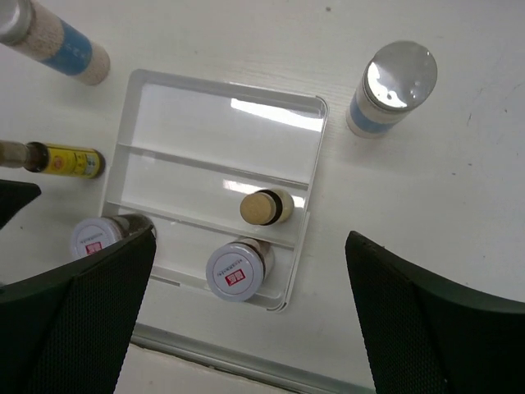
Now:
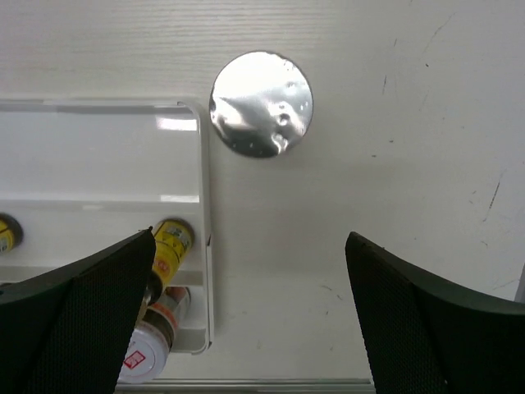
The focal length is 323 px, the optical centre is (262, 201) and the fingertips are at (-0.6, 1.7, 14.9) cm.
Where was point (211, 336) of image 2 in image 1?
[287, 298]
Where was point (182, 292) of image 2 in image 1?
[270, 250]
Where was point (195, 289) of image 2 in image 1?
[280, 256]
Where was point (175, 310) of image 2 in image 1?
[267, 258]
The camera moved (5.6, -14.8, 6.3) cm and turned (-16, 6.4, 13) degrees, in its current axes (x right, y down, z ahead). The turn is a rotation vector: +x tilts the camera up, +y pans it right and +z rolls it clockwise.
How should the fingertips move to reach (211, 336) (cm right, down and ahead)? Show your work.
Same point in image 1: (287, 298)
Lens distortion: small
With the camera's turn undone = (287, 298) rotated by (16, -6.4, -13) degrees = (261, 202)
Disparity in y = 202 − 336 = -134 px
Pixels from centre = 202 − 201 = 1 px
Depth = (focal length × move down − pixels from centre × move ahead) ÷ disparity = (323 × (-14.8) − 1 × 6.3) ÷ (-134) = (-4780.4 − 6.3) ÷ (-134) = -4786.7 ÷ (-134) = 35.7 cm
Right of the camera = (x − centre x) × depth ÷ focal length = (211 − 262) × 35.7 ÷ 323 = -5.6 cm
Down from the camera = (y − centre y) × depth ÷ focal length = (336 − 201) × 35.7 ÷ 323 = 14.9 cm
Offset = (right, down, depth) − fingertips = (-5.6, 14.9, 35.7) − (-0.6, 1.7, 14.9) = (-5.0, 13.2, 20.8) cm
Between the fingers? no
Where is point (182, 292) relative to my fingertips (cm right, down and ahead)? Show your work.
Same point in image 1: (270, 250)
Lens distortion: small
With the camera's turn undone = (270, 250) rotated by (16, -6.4, -13) degrees = (235, 161)
Disparity in y = 161 − 292 = -131 px
Pixels from centre = 161 − 201 = -40 px
Depth = (focal length × move down − pixels from centre × move ahead) ÷ disparity = (323 × (-14.8) − (-40) × 6.3) ÷ (-131) = (-4780.4 − (-252)) ÷ (-131) = -4528.4 ÷ (-131) = 34.6 cm
Right of the camera = (x − centre x) × depth ÷ focal length = (182 − 262) × 34.6 ÷ 323 = -8.6 cm
Down from the camera = (y − centre y) × depth ÷ focal length = (292 − 201) × 34.6 ÷ 323 = 9.7 cm
Offset = (right, down, depth) − fingertips = (-8.6, 9.7, 34.6) − (-0.6, 1.7, 14.9) = (-8.0, 8.0, 19.7) cm
Between the fingers? no
